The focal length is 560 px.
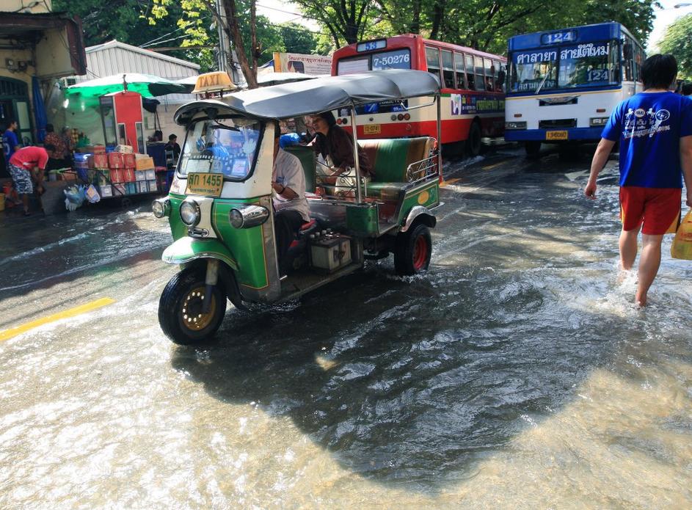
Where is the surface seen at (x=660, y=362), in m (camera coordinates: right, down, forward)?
(2.12, 0.72, 3.76)

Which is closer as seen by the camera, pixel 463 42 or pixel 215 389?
pixel 215 389

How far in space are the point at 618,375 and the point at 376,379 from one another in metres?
1.57

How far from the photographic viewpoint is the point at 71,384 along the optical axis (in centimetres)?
388

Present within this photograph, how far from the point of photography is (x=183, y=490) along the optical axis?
2773mm

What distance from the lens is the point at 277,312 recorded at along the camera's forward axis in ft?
16.8

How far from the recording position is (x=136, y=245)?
26.3 ft

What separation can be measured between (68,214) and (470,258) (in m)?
8.04

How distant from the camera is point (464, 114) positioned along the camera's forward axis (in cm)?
1445

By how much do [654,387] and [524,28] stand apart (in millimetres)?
20202

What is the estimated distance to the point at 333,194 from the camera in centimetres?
623

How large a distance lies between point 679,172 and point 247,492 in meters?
3.89

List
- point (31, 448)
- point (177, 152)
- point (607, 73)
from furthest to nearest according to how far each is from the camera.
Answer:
point (177, 152)
point (607, 73)
point (31, 448)

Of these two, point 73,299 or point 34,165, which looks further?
point 34,165

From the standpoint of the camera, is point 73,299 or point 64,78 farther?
point 64,78

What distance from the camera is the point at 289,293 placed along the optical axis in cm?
461

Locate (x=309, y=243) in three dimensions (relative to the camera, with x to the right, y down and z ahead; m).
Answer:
(-0.34, -0.11, 5.09)

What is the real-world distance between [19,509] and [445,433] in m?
2.20

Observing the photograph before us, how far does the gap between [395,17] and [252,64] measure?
8747 millimetres

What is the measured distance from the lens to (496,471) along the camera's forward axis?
9.20 ft

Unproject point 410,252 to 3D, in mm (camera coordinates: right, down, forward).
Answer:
(672, -23, 5797)

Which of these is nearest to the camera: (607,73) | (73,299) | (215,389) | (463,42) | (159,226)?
(215,389)

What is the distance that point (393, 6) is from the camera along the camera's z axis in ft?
61.9
